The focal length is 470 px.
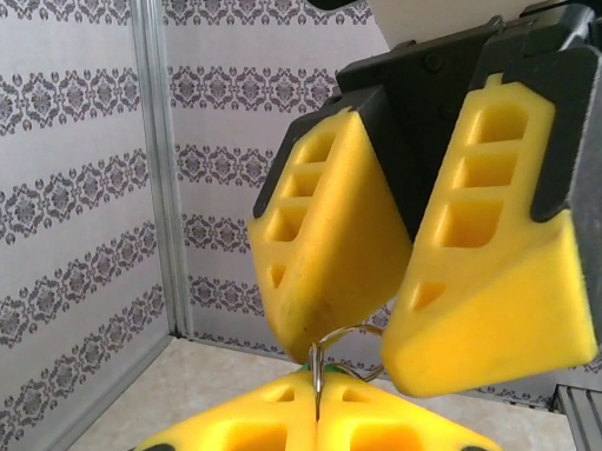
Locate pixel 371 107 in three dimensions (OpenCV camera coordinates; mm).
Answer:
(20, -33, 130)

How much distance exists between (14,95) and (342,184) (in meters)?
0.61

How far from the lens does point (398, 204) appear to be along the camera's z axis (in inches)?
5.46

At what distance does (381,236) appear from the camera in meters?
0.13

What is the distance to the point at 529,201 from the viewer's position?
0.251ft

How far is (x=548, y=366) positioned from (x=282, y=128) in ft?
2.39

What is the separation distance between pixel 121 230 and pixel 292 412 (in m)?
0.79

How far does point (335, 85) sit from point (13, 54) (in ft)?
1.43

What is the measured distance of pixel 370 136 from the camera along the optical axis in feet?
0.42

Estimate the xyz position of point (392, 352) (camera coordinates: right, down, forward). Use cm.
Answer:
(1.6, 2.2, 8.0)

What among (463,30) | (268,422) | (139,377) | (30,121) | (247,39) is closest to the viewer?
(268,422)

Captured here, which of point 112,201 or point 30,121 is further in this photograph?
point 112,201

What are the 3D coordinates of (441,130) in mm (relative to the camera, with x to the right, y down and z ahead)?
(42, -28, 137)

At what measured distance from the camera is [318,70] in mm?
729

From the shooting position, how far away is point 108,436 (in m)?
0.69

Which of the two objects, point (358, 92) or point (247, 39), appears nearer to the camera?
point (358, 92)

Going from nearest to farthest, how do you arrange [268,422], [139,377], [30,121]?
[268,422] → [30,121] → [139,377]

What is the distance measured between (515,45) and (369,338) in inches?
31.78

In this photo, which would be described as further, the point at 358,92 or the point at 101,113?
the point at 101,113

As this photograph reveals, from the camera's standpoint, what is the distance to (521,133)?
9.0cm

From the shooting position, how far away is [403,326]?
0.08m

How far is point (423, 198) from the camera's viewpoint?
0.494 ft

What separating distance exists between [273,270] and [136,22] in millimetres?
788
